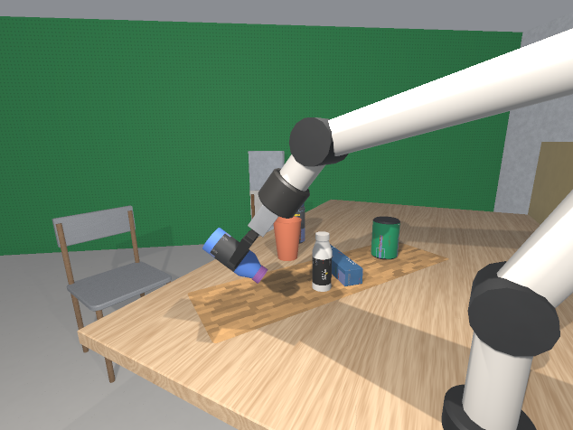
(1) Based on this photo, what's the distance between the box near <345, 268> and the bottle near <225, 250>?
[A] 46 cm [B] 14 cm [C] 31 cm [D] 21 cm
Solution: [C]
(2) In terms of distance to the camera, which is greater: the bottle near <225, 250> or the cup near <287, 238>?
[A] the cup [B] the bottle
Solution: [A]
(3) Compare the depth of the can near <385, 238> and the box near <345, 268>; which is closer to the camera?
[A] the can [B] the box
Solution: [B]
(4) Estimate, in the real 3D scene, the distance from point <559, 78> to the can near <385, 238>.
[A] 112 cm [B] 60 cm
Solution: [B]
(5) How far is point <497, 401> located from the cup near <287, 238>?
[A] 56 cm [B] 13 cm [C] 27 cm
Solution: [A]
